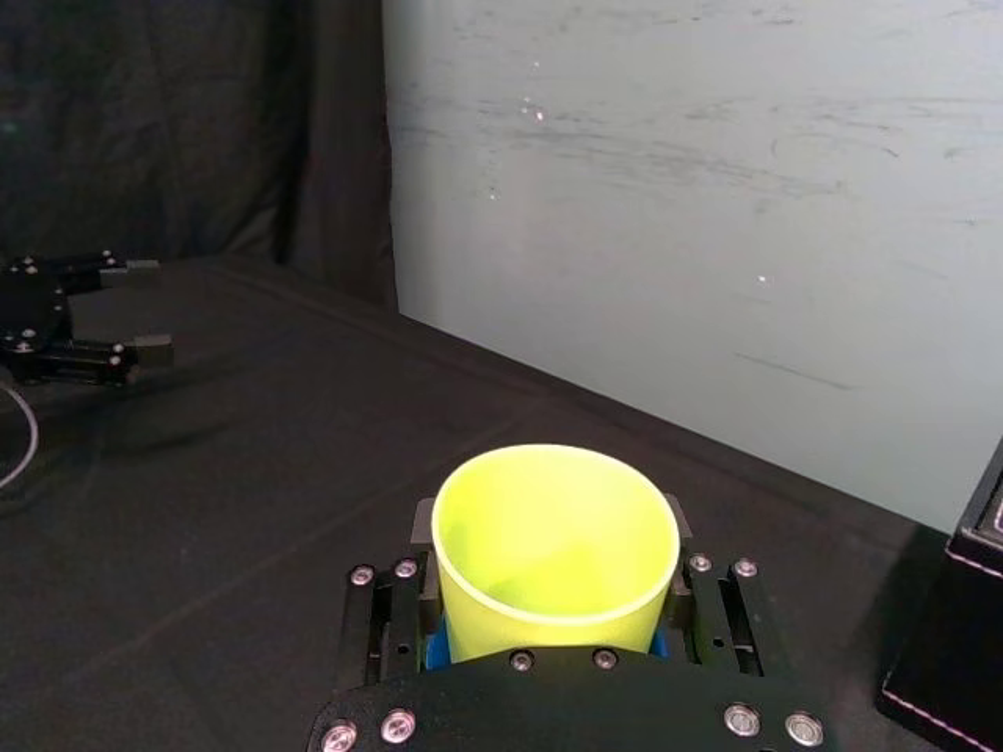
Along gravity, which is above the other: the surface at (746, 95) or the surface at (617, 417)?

the surface at (746, 95)

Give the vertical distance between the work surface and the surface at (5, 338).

0.102 m

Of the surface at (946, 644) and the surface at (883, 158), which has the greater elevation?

the surface at (883, 158)

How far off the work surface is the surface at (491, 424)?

0.000 m

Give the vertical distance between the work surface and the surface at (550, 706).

0.139 m

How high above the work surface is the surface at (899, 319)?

0.036 m

